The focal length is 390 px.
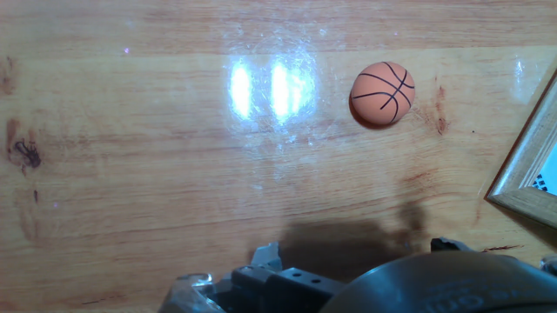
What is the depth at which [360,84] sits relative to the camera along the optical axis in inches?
14.94

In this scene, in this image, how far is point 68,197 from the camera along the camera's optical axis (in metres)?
0.429

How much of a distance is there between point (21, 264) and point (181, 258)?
0.176 metres

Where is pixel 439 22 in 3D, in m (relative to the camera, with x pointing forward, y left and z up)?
(0.421, -0.164, 0.146)

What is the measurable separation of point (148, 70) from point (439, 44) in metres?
0.312

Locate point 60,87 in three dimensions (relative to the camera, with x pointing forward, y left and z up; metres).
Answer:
(0.425, 0.240, 0.077)

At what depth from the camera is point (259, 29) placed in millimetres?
422

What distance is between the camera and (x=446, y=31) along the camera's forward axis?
1.381 ft

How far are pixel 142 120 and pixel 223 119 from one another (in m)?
0.087

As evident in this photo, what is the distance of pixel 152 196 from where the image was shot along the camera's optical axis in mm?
428

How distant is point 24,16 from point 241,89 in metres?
0.246

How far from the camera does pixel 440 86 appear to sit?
0.423 meters

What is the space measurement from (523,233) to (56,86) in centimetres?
52.6

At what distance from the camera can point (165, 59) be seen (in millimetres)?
423

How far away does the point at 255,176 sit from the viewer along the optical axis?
1.400 feet

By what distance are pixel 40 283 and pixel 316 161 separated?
33.0 centimetres

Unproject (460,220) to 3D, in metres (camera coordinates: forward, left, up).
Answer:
(0.426, -0.190, -0.066)

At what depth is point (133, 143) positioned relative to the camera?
1.399 feet
